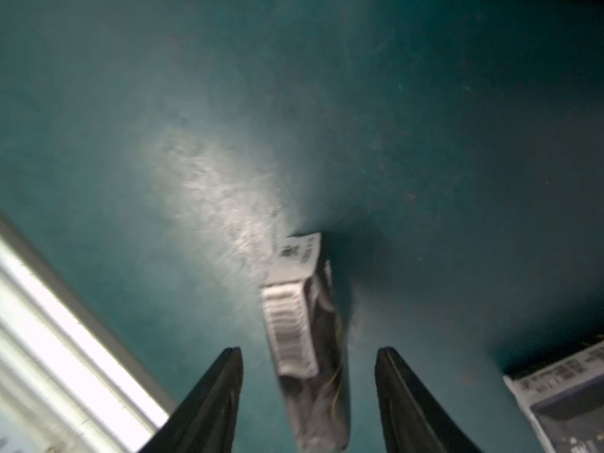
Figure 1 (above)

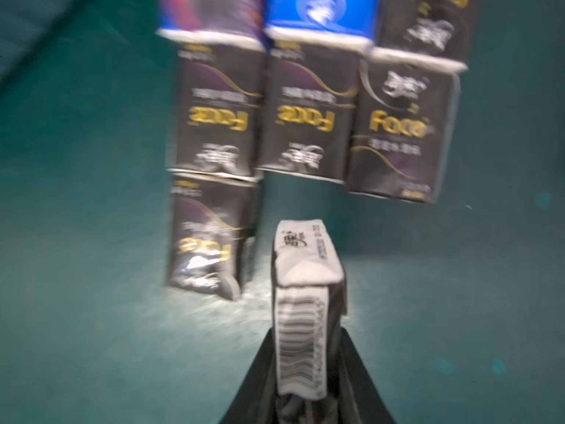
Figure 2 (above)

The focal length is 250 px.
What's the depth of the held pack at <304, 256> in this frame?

75 millimeters

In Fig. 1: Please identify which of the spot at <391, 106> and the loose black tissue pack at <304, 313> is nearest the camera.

The loose black tissue pack at <304, 313>

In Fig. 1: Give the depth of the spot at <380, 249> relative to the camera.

129 millimeters

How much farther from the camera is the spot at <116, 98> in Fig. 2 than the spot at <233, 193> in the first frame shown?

35 millimeters

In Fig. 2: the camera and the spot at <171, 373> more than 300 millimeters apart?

No

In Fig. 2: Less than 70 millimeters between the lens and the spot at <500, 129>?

No

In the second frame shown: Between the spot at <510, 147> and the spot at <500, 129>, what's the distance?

12 millimeters

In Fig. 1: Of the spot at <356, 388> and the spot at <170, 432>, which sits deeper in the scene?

The spot at <356, 388>

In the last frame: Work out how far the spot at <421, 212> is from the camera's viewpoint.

150 millimeters

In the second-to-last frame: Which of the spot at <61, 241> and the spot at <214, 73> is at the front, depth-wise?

The spot at <214, 73>

